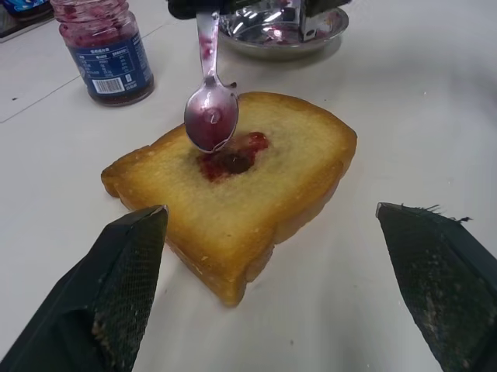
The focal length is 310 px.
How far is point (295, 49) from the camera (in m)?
0.279
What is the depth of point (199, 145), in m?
0.174
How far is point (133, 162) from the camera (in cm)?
18.7
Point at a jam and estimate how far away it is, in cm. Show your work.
Location: (235, 159)
Opposite edges: (202, 173), (268, 140)
Span in pixels = √((268 - 202)² + (173 - 140)²) = 74 px
Real span ≈ 4.6 cm
Depth = focal length · real span / span in pixels = 310 · 4.6 / 74 = 19.3 cm
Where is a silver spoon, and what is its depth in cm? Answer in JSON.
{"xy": [211, 110], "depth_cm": 16.1}
